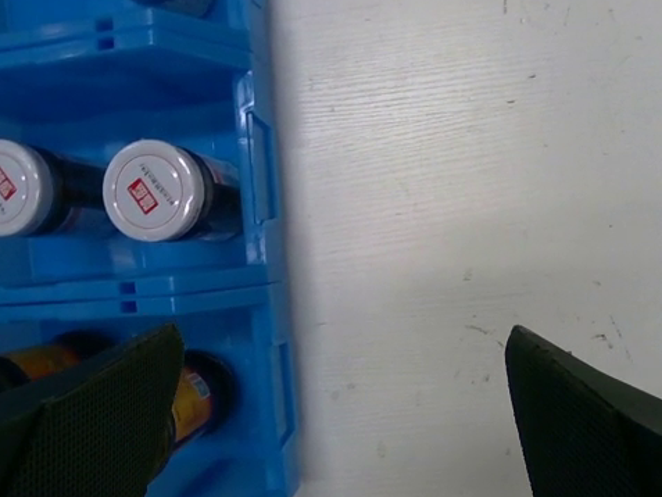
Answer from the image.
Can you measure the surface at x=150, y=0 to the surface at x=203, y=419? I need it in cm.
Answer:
28.7 cm.
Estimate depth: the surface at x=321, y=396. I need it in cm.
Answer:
40.9 cm.
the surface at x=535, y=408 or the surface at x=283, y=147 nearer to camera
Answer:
The surface at x=535, y=408.
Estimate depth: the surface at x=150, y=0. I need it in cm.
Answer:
38.3 cm.
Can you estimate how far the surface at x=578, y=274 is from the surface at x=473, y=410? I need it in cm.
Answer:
12.2 cm.
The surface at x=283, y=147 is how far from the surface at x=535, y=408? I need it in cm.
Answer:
32.5 cm.
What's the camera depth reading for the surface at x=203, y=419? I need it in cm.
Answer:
36.9 cm.
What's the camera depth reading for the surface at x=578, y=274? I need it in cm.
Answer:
36.5 cm.
